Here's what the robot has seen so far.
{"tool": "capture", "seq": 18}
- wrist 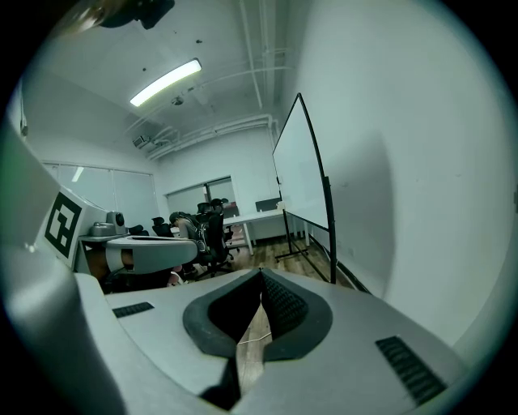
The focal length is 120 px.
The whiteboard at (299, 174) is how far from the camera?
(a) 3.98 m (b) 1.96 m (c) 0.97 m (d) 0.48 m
c
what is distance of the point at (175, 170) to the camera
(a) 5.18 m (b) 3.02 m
b
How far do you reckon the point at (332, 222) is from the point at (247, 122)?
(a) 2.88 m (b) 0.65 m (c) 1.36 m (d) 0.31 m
a
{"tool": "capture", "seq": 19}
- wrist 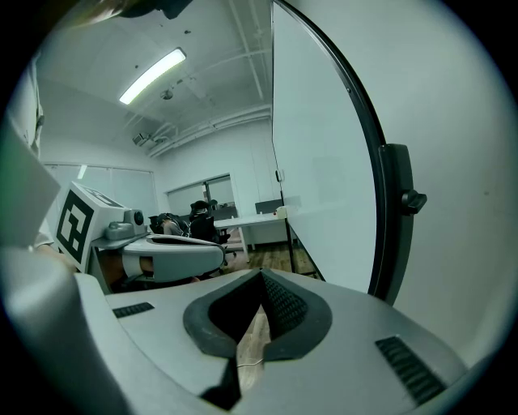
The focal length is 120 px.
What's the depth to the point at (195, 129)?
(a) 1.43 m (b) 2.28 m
b
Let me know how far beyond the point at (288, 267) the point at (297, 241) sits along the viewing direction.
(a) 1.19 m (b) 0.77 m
b
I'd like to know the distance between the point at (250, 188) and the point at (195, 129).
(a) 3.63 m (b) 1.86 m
b
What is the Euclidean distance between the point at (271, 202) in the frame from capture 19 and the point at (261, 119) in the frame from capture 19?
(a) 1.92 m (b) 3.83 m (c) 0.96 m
a
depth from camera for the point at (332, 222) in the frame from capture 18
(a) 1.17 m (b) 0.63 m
b
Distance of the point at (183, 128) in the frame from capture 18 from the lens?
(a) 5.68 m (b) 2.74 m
b
